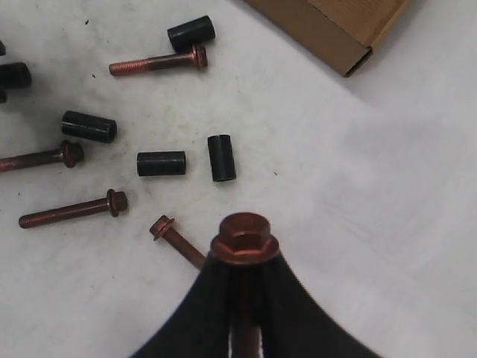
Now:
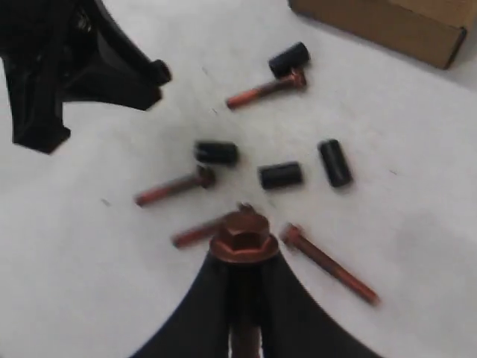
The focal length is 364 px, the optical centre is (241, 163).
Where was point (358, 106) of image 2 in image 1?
[256, 99]
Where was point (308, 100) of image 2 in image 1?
[207, 82]
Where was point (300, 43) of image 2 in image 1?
[207, 17]
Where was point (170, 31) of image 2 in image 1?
out of view
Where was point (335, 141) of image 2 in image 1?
[227, 136]
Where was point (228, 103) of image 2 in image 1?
[112, 70]
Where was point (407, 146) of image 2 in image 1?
[295, 150]
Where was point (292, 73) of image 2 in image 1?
[193, 51]
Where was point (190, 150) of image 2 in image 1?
[56, 118]
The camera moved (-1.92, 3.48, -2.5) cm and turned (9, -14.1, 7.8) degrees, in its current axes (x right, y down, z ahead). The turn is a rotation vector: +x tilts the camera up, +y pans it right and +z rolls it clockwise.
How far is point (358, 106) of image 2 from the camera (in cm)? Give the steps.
Match in image 1: (256, 99)
Lens distortion: small
Without the rotation = (256, 99) rotated by (-9, 14.1, -7.8) degrees = (342, 148)
Disparity in y = 148 - 106 = 42 px
Pixels from centre = 148 - 163 = -15 px
Depth = (focal length * move down - pixels from centre * move ahead) / disparity = (364 * 3.48 - (-15) * (-2.5)) / 42 = (1266.72 - 37.5) / 42 = 1229.22 / 42 = 29.3 cm
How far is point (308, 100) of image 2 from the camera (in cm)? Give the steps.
Match in image 1: (207, 82)
Lens distortion: small
Without the rotation = (207, 82) rotated by (-9, 14.1, -7.8) degrees = (290, 139)
Disparity in y = 139 - 100 = 39 px
Pixels from centre = 139 - 163 = -24 px
Depth = (focal length * move down - pixels from centre * move ahead) / disparity = (364 * 3.48 - (-24) * (-2.5)) / 39 = (1266.72 - 60) / 39 = 1206.72 / 39 = 30.9 cm
